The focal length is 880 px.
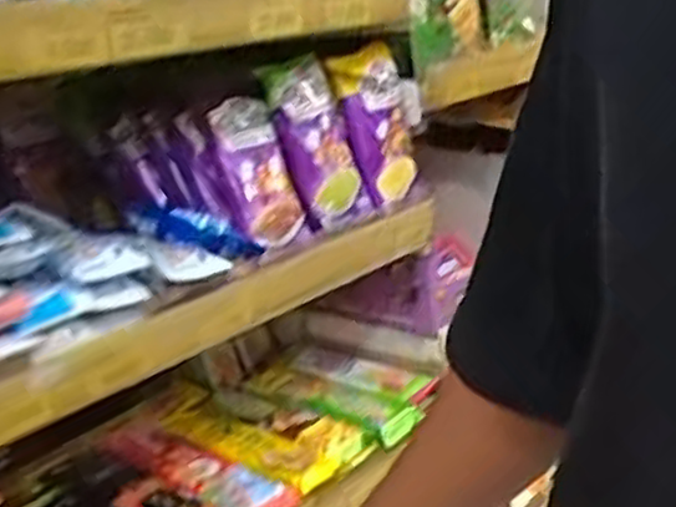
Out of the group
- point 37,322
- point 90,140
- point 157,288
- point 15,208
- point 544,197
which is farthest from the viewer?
point 90,140

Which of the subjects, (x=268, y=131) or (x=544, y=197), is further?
(x=268, y=131)

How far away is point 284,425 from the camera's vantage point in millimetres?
809

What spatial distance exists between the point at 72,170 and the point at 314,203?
0.755ft

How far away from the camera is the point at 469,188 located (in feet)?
3.173

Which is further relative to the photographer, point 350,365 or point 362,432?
point 350,365

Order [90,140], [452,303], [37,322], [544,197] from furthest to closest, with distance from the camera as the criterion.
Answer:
[452,303] > [90,140] > [37,322] > [544,197]

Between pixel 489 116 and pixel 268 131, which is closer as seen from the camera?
pixel 268 131

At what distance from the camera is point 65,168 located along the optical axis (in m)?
0.782

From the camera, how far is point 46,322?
53.6 cm

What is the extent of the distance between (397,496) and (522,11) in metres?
0.519

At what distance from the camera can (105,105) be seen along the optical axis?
735 millimetres

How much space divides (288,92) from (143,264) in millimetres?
194

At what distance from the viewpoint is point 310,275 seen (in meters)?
0.684

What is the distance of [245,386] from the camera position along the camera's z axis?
0.891 metres

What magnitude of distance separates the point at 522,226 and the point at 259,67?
40.1 centimetres

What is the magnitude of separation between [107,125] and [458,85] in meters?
0.308

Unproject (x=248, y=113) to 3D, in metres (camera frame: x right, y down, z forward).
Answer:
(-0.070, -0.109, 0.691)

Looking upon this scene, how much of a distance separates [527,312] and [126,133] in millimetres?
440

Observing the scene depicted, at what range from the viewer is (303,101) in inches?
27.47

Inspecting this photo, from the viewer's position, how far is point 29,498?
751mm

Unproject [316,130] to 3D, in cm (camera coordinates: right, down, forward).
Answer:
(-1.7, -9.9, 70.4)

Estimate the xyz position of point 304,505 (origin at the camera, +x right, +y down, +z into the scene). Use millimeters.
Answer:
(-27, 201, 707)
